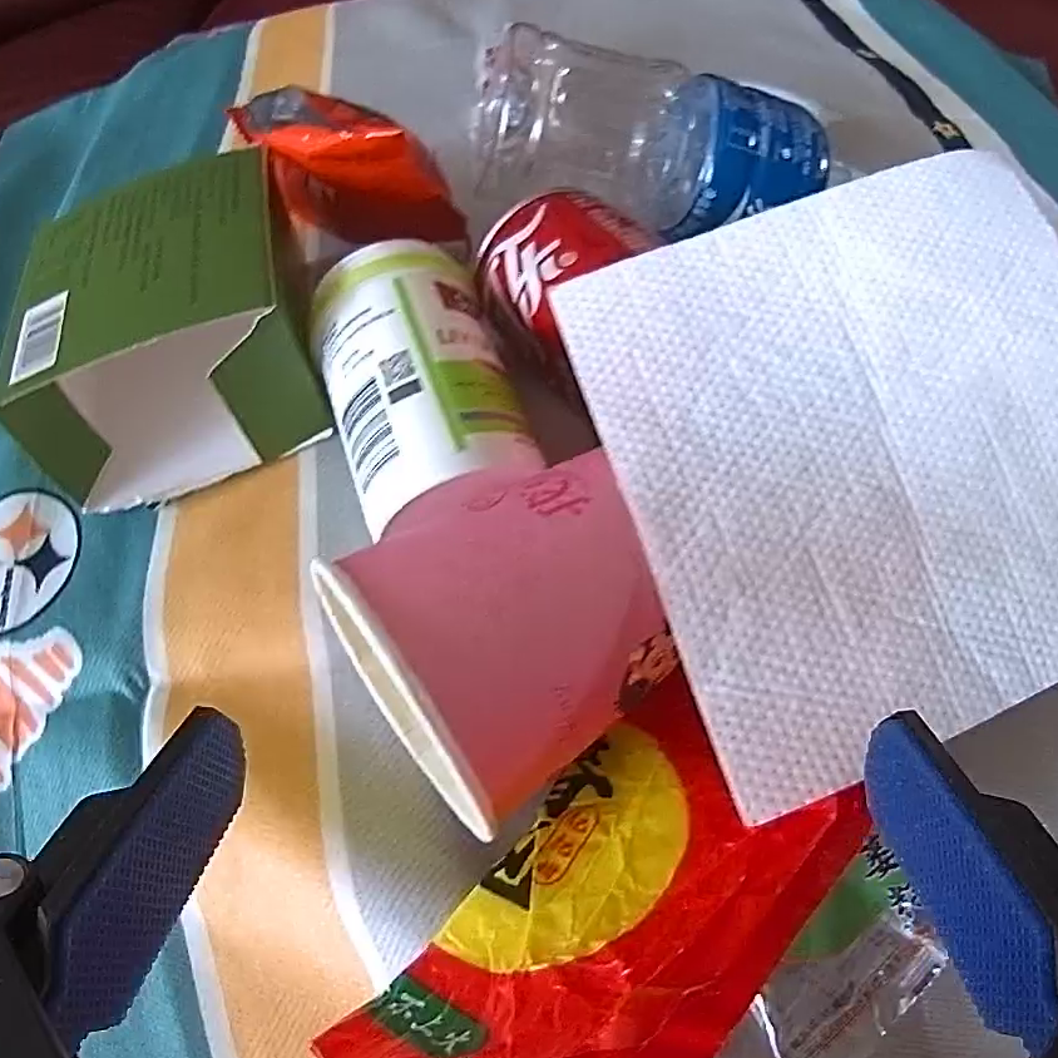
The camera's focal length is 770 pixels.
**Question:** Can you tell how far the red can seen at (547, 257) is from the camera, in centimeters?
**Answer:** 21.0 cm.

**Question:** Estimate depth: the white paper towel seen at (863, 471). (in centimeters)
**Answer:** 16.4 cm.

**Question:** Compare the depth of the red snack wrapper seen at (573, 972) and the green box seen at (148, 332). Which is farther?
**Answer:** The green box.

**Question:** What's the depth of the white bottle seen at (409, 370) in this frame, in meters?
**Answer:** 0.194 m.

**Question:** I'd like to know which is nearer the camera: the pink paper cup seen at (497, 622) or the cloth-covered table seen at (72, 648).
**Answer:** The pink paper cup.

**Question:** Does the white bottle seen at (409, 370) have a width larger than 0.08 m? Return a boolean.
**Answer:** False

